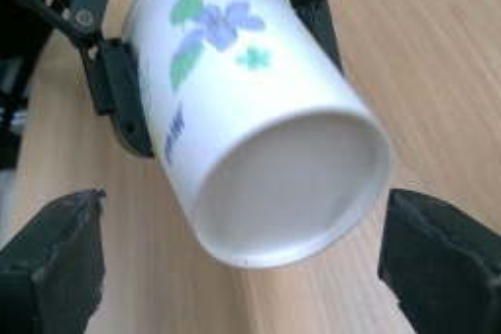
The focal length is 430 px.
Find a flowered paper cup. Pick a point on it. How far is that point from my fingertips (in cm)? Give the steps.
Where the fingertips would meet: pixel (240, 219), depth ≈ 11.2 cm
Flowered paper cup: pixel (274, 146), depth ≈ 10.4 cm
Ahead = object depth - fingertip depth = 10.4 - 11.2 = -0.8 cm
Right of the fingertips ≈ 0.7 cm
Down from the fingertips ≈ -1.8 cm
Straight-line distance = sqrt(ahead^2 + right^2 + down^2) = sqrt((-0.8)^2 + 0.7^2 + (-1.8)^2) = 2.1 cm
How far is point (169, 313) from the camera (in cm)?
22.6
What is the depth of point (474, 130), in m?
0.266
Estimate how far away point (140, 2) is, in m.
0.140
